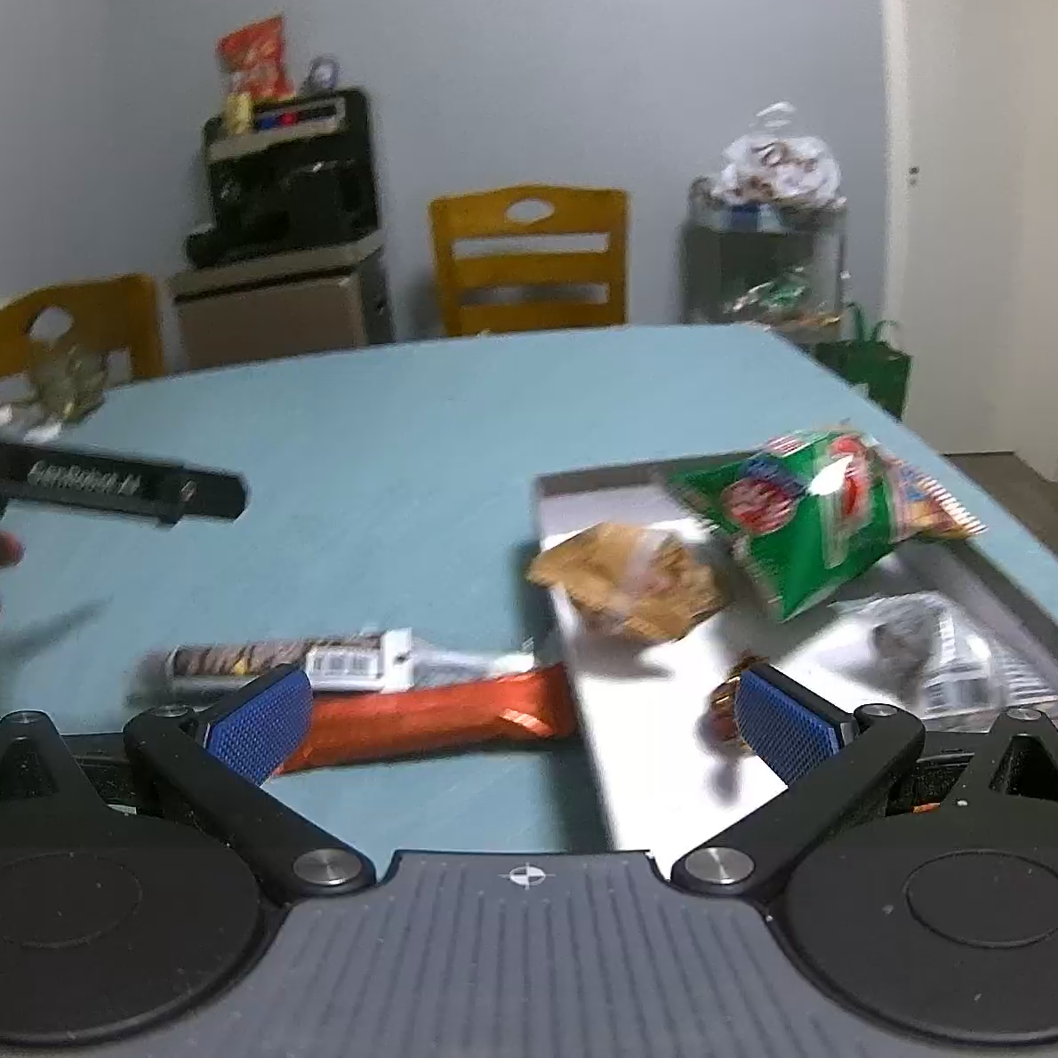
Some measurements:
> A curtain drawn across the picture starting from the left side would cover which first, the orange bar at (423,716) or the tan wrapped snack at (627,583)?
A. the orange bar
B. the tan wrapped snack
A. the orange bar
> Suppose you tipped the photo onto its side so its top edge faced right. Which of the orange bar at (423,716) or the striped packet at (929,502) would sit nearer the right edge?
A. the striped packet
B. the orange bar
A. the striped packet
